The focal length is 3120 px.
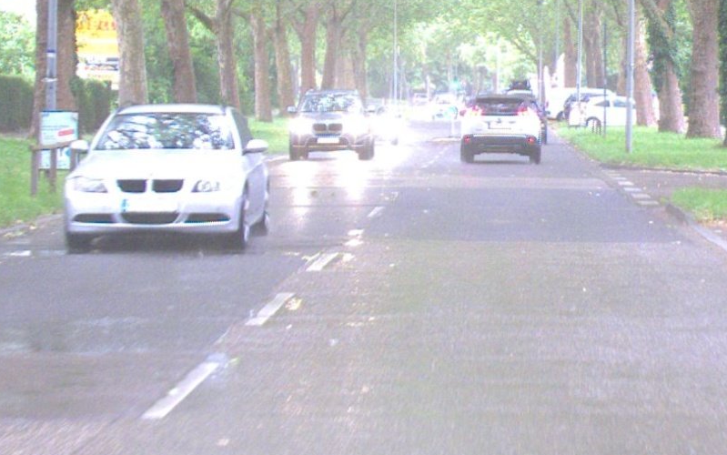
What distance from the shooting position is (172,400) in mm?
14867

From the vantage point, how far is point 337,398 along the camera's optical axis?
15167mm

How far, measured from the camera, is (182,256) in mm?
27915

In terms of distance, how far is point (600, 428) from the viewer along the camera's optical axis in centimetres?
1401

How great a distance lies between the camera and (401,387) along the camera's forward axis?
625 inches

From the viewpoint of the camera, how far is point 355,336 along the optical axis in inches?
743

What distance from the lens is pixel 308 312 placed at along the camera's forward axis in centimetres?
2079

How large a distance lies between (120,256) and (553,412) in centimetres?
1326

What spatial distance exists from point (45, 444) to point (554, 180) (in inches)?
444

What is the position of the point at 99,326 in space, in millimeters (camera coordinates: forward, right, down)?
(19812, -1658, 617)

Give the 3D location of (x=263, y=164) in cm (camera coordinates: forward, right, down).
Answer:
(3097, -99, -62)

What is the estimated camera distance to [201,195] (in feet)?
101

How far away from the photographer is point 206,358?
17.5m

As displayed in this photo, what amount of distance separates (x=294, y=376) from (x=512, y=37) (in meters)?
8.33

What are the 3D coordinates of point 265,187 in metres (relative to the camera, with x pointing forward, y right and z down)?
(30.94, -0.97, -0.39)
